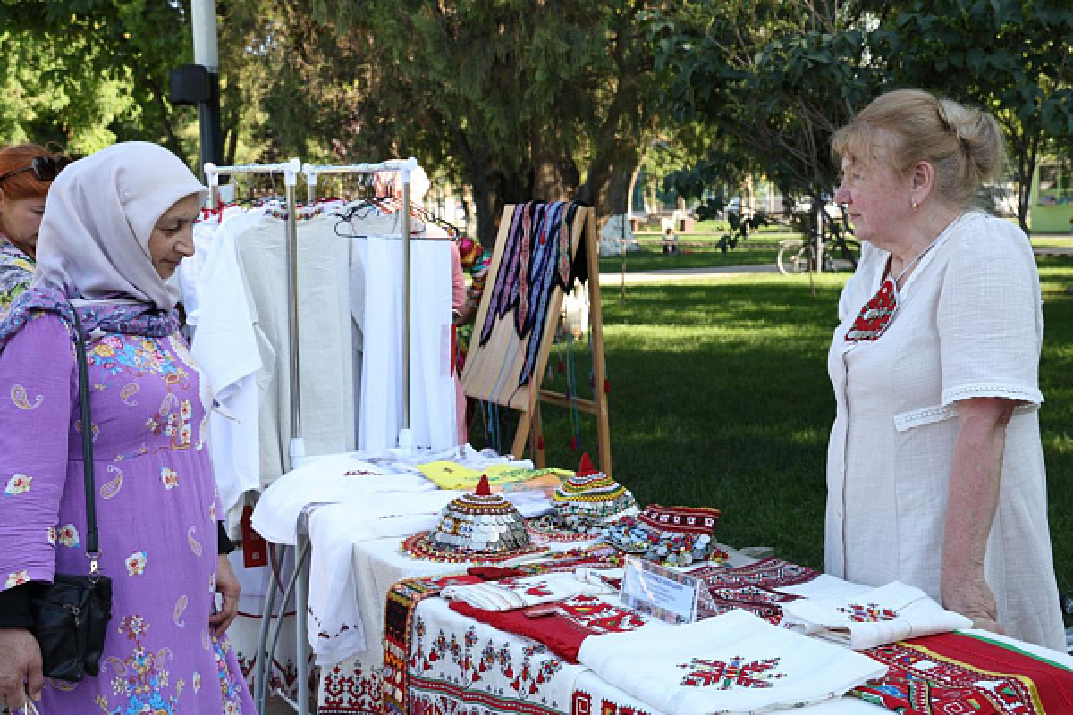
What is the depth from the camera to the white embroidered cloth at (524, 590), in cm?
251.2
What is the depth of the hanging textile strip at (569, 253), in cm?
535.9
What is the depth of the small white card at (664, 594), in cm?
234.4
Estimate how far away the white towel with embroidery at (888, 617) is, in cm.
219.7
